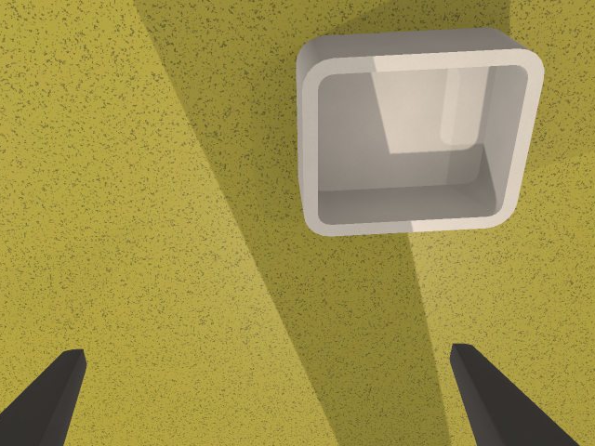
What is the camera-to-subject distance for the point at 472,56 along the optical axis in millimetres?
210

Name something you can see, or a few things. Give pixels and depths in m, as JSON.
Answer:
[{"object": "tray", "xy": [414, 129], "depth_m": 0.256}]

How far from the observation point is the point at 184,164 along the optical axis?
0.26 meters

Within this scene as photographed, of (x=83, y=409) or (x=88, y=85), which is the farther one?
(x=83, y=409)

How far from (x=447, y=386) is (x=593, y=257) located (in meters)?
0.11

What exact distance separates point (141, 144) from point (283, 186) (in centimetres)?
6.8

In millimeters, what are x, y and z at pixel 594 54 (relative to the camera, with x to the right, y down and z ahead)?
(126, -72, 247)

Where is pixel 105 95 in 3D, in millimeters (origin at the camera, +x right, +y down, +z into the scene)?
(-82, -55, 240)

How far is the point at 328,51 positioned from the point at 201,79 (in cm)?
5.9

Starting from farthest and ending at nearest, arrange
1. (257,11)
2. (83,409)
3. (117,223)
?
(83,409) > (117,223) > (257,11)

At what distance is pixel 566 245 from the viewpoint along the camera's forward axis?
11.80 inches

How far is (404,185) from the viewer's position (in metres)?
0.27

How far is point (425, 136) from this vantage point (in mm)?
258

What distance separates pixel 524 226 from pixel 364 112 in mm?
107

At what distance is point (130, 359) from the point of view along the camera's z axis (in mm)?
322

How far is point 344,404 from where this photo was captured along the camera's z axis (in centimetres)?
35.3

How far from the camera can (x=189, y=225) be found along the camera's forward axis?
277 millimetres

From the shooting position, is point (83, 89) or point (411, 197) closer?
point (83, 89)
